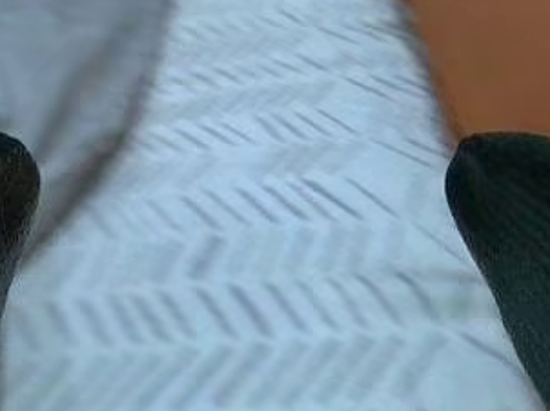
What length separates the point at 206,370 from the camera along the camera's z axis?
0.355m

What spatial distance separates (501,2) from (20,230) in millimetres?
341

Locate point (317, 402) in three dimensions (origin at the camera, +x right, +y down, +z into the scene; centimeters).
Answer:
(1.7, 8.5, 33.9)

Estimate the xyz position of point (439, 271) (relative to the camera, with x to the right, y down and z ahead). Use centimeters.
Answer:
(7.9, 3.1, 37.6)

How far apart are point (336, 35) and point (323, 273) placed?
222 millimetres

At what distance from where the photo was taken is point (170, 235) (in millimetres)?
416

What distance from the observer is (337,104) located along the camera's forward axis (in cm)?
48.0

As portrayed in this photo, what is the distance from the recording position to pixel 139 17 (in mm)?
572

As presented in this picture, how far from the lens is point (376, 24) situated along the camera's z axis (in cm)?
54.0

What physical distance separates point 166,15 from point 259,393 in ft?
1.167

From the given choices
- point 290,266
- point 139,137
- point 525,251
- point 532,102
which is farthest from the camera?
point 139,137

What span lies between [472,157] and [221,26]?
0.495m

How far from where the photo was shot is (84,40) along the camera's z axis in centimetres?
54.0

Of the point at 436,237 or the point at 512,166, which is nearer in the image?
the point at 512,166

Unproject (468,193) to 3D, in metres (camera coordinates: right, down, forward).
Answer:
(0.026, -0.002, 0.104)

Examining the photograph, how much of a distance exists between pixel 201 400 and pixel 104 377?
0.162ft

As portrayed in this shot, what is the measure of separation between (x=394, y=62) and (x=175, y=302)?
0.230m

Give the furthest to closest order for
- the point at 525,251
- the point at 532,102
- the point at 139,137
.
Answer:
the point at 139,137 → the point at 532,102 → the point at 525,251

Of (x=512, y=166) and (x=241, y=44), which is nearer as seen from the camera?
(x=512, y=166)

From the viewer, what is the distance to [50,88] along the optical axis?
500 mm

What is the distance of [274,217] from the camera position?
41.6cm

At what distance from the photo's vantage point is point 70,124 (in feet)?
1.548
